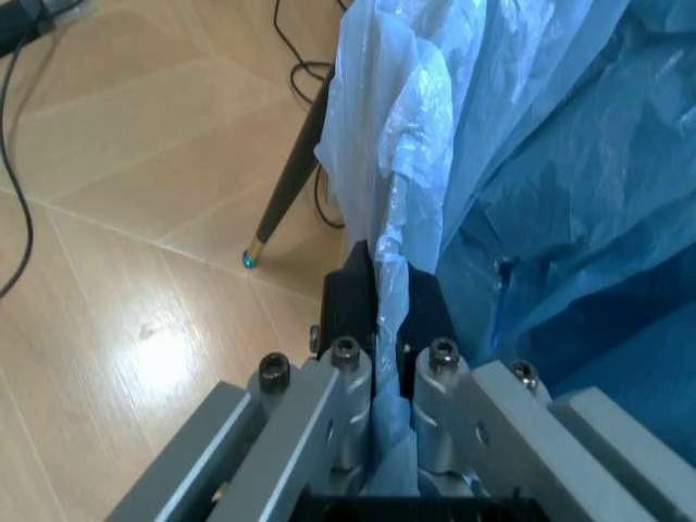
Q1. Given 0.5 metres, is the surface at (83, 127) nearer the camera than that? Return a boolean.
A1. false

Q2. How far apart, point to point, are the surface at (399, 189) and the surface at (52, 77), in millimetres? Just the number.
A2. 913

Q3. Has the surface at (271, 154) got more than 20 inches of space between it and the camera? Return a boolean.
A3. true

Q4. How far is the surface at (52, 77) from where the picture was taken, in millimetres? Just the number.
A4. 719

